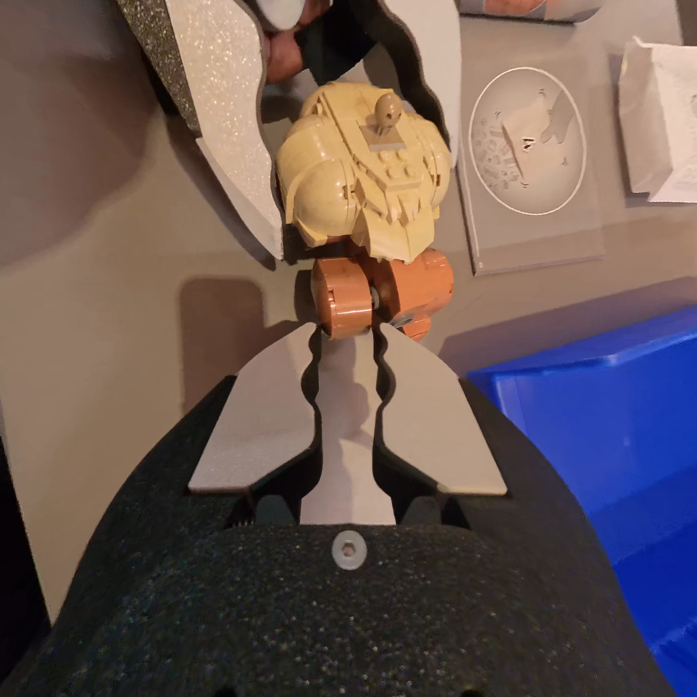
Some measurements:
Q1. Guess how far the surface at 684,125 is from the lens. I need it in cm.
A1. Depth: 22.6 cm.

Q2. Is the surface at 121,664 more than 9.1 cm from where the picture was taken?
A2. no

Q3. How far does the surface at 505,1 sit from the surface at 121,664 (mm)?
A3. Around 355 mm.

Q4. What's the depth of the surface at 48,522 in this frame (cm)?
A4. Around 15.9 cm.

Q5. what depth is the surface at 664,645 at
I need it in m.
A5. 0.184 m or so.

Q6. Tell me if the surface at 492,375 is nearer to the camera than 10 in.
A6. yes

